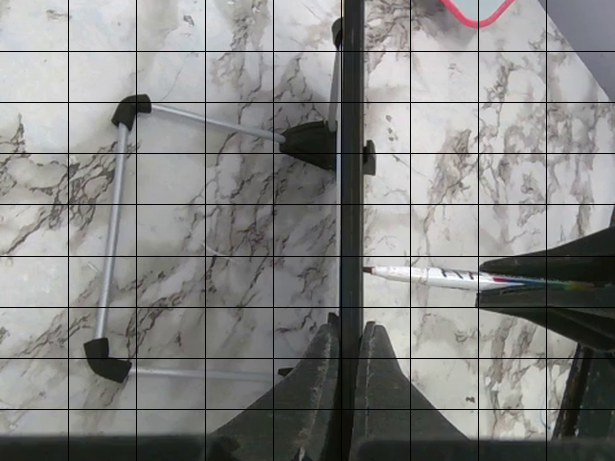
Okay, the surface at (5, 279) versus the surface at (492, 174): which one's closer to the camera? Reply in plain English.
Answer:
The surface at (5, 279) is nearer.
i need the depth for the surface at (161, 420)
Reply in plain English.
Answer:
Close to 288 mm.
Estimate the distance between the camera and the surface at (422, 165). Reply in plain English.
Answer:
It's about 458 mm away.
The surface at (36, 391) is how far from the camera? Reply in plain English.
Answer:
The depth is 266 mm.
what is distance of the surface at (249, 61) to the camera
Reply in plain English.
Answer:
Its depth is about 399 mm.
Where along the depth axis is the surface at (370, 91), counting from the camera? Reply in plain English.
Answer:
456 mm, roughly.
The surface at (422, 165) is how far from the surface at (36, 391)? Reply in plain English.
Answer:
It comes to 316 mm.
